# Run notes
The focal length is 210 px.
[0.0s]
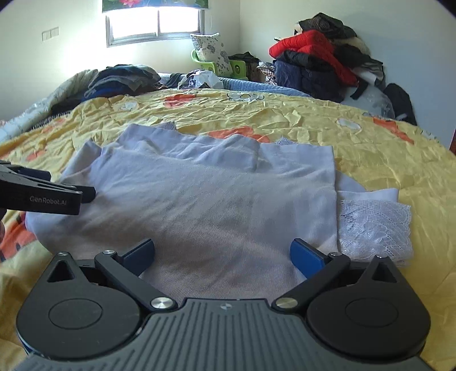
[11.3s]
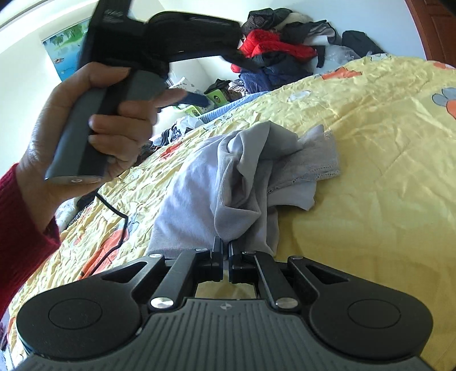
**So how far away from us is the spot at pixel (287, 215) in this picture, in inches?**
Approx. 7.0 inches

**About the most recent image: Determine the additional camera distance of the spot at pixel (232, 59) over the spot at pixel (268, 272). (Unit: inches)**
Approx. 4.0 inches

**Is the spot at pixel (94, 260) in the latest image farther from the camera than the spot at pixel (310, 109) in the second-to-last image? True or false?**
False

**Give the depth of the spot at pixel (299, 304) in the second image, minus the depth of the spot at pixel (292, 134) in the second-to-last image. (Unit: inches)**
-11.0 inches

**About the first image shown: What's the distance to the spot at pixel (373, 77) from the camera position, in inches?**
Approx. 42.6 inches

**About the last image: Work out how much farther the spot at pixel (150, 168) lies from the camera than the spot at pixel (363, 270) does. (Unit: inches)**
Approx. 21.0 inches

